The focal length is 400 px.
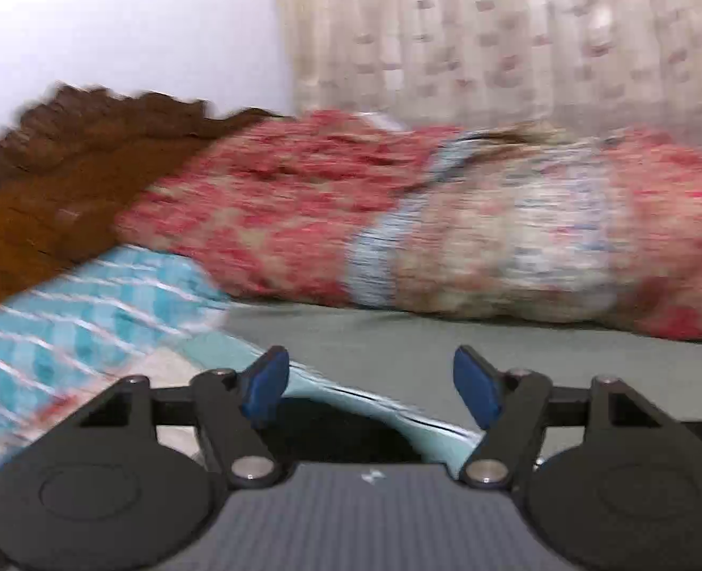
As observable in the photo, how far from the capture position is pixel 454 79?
1.121 metres

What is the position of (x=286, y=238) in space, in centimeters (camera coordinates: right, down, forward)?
(-11.6, -8.3, 69.6)

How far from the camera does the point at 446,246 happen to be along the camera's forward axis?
56.3 cm

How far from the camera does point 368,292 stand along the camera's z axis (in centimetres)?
62.0

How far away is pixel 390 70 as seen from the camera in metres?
1.237

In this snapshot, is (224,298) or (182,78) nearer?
(224,298)

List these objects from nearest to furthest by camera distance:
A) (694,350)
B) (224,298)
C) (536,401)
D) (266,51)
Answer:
(536,401)
(694,350)
(224,298)
(266,51)

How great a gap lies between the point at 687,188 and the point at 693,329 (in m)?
0.195

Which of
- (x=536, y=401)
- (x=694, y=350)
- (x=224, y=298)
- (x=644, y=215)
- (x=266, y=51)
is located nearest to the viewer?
(x=536, y=401)

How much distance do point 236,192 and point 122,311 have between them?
368 millimetres

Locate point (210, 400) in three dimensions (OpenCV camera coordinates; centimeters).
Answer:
(-3.1, 2.5, 8.1)

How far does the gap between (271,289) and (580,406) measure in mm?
636

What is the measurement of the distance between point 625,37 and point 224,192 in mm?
1149

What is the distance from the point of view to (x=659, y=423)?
0.061 metres

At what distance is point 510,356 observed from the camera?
1.444 ft

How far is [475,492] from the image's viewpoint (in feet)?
0.171

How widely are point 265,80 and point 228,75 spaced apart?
176 millimetres

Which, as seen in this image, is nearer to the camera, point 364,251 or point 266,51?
point 364,251

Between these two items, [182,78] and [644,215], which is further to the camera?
[182,78]

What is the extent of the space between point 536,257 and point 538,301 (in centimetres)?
5.7

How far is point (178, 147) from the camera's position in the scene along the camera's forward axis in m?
0.950

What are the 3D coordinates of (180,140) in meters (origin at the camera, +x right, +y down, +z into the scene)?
(-0.468, -0.384, 0.953)

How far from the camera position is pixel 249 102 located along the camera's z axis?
1283mm
